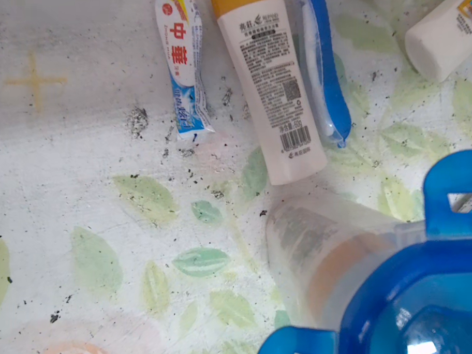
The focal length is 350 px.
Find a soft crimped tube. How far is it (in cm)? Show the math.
Pixel: (178, 17)
Endpoints: (164, 50), (201, 43)
Span in pixels = √((201 - 164)² + (50 - 43)²) = 38 px
Real span ≈ 2.2 cm
Distance = focal length · real span / span in pixels = 350 · 2.2 / 38 = 20.3 cm
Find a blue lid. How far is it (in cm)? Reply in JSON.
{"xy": [464, 302], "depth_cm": 10.4}
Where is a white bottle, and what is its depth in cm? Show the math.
Pixel: (247, 0)
Endpoints: (240, 84), (297, 65)
Span in pixels = √((297 - 240)² + (84 - 65)²) = 60 px
Real span ≈ 3.6 cm
Distance = focal length · real span / span in pixels = 350 · 3.6 / 60 = 21.0 cm
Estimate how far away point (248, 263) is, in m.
0.24
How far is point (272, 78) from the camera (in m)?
0.20
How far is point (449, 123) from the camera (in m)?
0.26
